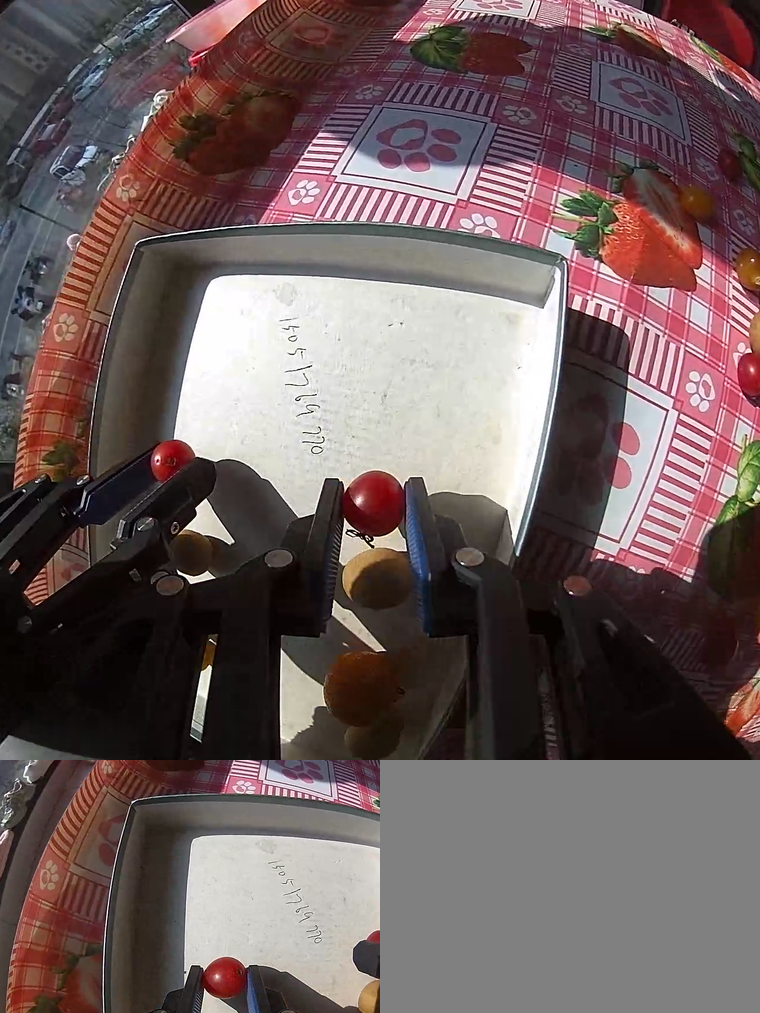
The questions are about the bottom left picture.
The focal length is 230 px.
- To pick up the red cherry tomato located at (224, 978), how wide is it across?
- Edge to edge, the red cherry tomato located at (224, 978) spans 2.2cm.
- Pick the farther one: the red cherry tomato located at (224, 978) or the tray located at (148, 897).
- Of the red cherry tomato located at (224, 978) and the tray located at (148, 897), the more remote from the camera is the tray.
